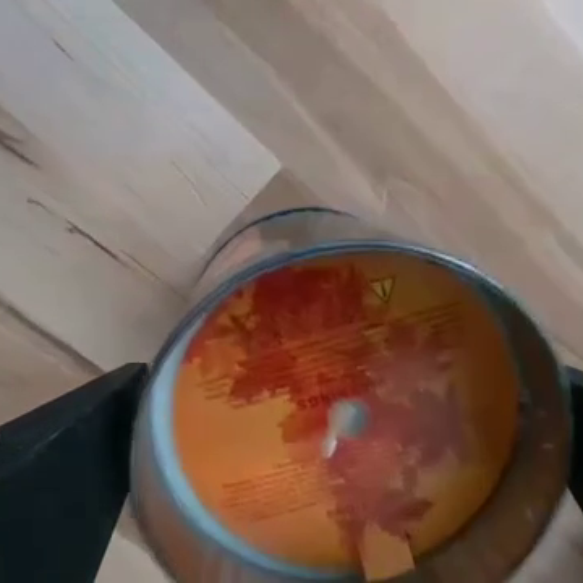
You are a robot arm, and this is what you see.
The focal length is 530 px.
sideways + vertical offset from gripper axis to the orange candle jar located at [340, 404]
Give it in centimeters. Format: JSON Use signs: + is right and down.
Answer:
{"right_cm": -0.3, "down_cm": 0.0}
